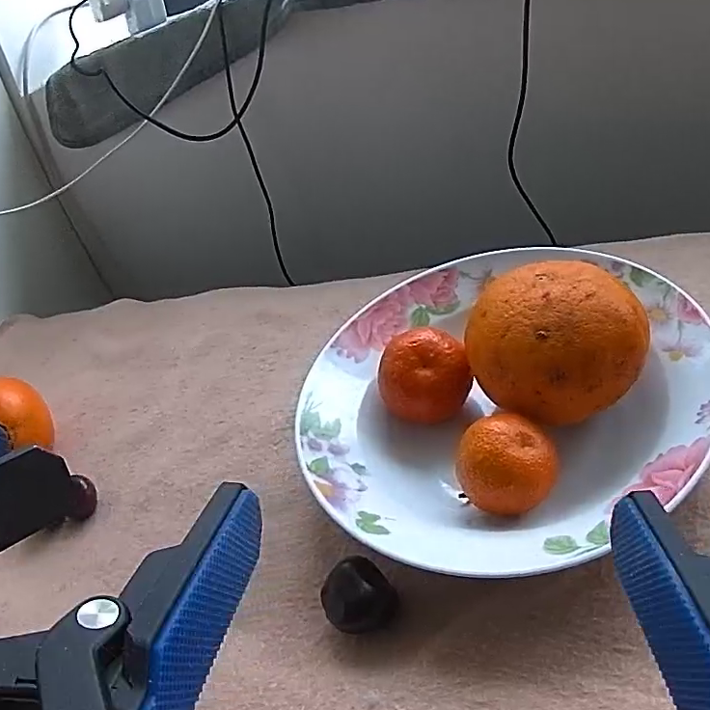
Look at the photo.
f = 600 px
<question>How wide is the big orange at column 559, row 336 from the gripper's point of view?</question>
<answer>2.8 inches.</answer>
<question>Guess how far the big orange at column 559, row 336 is from the lens.</question>
<answer>8.2 inches.</answer>
<question>How far apart are the dark fruit at column 360, row 601 and the big orange at column 559, row 336 in real space, point to point?</question>
<answer>4.6 inches.</answer>
